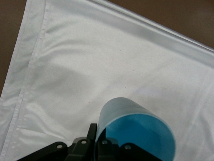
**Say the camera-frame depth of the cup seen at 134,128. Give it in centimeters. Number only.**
20.4

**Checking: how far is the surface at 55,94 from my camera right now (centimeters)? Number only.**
35.2

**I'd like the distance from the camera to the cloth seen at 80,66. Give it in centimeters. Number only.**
34.5

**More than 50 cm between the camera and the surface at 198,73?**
No

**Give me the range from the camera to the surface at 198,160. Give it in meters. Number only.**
0.413

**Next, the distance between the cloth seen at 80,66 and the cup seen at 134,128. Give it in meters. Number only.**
0.206

